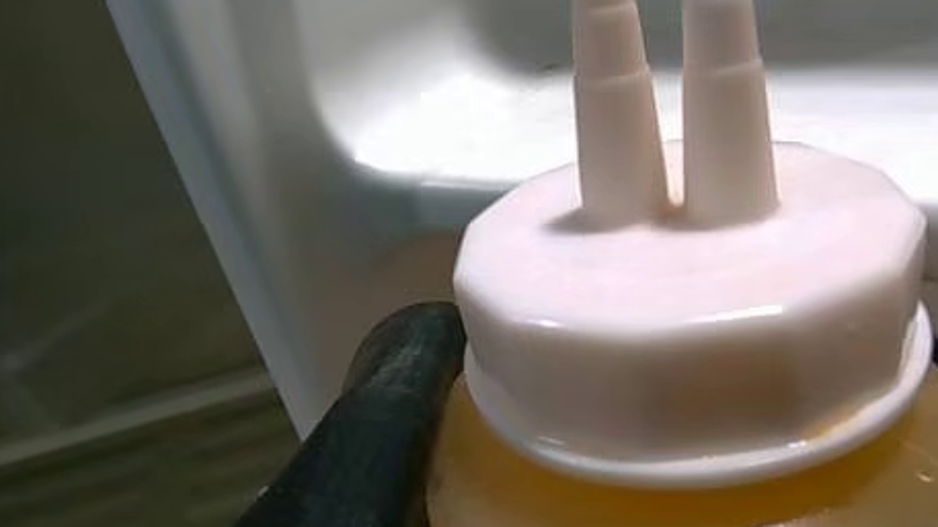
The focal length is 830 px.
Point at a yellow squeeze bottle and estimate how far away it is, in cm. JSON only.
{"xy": [711, 511], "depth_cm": 5.6}
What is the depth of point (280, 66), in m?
0.10
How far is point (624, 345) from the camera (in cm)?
5.3
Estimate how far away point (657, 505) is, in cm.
5.7
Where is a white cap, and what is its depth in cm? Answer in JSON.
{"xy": [719, 327], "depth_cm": 5.3}
